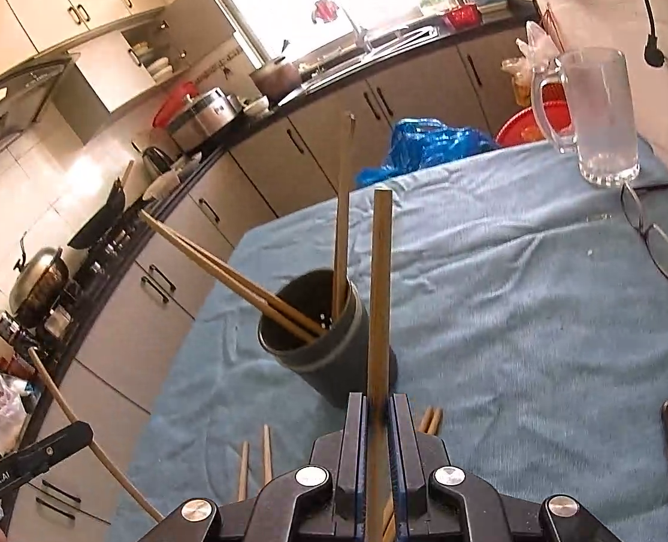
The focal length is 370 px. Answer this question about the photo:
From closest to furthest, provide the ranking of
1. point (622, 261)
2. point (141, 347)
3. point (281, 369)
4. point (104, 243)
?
point (622, 261), point (281, 369), point (141, 347), point (104, 243)

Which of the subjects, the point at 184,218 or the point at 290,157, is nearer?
the point at 184,218

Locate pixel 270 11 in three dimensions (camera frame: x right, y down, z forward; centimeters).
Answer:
(-38.7, -144.6, 164.5)

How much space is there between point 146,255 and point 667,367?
4.330 ft

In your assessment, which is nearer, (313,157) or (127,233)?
(127,233)

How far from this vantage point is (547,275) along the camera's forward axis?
0.294 metres

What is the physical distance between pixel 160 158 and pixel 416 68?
129.5cm

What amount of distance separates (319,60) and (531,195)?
178.4 centimetres

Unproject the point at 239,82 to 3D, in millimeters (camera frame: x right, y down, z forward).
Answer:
(-558, -1087, 1875)

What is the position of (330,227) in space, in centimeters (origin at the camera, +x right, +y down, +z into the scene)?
(-0.6, -6.7, 56.0)

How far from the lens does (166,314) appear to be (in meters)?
1.168

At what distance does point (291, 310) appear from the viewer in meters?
0.291

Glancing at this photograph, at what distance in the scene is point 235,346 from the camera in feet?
1.521

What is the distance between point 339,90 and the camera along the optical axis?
52.22 inches

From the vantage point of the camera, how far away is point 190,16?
160.6cm

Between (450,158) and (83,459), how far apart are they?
46.34 inches

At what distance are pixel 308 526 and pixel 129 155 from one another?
2102 millimetres

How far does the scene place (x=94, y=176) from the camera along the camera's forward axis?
1.514 metres

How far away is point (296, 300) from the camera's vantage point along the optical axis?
11.92 inches

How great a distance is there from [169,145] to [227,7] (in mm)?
866

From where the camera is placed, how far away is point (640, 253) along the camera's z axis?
0.249 metres

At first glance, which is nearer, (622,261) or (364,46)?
(622,261)

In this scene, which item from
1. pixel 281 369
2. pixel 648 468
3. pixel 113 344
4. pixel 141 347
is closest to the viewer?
pixel 648 468
